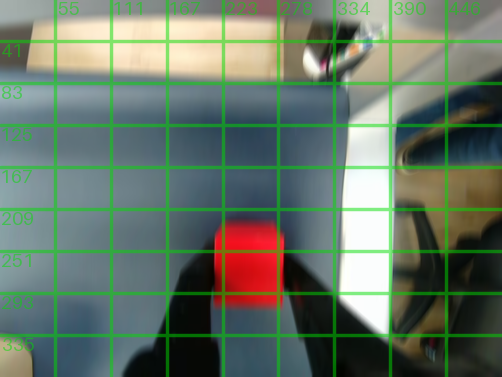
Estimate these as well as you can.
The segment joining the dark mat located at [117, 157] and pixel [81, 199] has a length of 3.3 cm.
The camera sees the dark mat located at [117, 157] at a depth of 19.1 cm.
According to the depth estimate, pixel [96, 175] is 18.9 cm from the camera.
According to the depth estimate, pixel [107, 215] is 18.9 cm from the camera.
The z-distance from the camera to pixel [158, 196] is 19.3 cm.
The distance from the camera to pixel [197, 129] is 19.6 cm.
